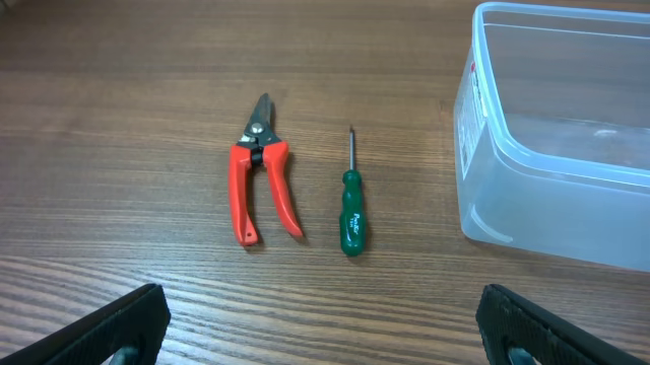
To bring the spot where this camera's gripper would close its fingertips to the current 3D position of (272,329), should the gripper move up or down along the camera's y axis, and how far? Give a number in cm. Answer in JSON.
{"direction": "down", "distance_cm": 5.7}

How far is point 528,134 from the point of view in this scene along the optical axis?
31.3 centimetres

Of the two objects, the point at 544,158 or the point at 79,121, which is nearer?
the point at 544,158

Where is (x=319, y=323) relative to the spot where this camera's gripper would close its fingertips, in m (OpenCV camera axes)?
(-0.003, 0.054, 0.110)

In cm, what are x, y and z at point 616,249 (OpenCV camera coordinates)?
(18.6, 4.3, 20.8)

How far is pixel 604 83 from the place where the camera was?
0.954 ft

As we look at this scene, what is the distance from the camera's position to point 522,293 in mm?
217

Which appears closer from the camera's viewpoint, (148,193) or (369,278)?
(369,278)

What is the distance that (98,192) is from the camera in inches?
10.72

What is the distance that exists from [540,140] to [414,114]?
0.119 metres

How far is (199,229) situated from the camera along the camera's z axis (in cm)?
24.9

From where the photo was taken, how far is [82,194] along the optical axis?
0.888 feet

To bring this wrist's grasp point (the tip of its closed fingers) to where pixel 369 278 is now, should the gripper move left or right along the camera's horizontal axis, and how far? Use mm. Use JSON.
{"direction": "right", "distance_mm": 30}

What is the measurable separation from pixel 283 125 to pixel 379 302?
7.50 inches

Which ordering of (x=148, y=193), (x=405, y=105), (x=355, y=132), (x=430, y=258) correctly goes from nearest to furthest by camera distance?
(x=430, y=258) < (x=148, y=193) < (x=355, y=132) < (x=405, y=105)

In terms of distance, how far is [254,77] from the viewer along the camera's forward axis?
37.9cm

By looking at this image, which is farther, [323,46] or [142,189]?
[323,46]

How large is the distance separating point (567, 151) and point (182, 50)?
1.466 feet

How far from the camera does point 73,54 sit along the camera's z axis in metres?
0.417

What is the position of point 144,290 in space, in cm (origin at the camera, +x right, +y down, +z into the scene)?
(-4.8, 2.8, 8.6)

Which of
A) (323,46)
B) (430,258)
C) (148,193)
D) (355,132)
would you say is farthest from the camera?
(323,46)

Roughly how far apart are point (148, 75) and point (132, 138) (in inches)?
4.37

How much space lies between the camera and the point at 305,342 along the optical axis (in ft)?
0.652

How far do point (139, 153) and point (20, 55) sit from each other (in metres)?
0.281

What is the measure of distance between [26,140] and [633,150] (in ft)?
1.871

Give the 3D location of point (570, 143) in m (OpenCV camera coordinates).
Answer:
(0.228, -0.038, 0.305)

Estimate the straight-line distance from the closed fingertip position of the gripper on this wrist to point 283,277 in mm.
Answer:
136
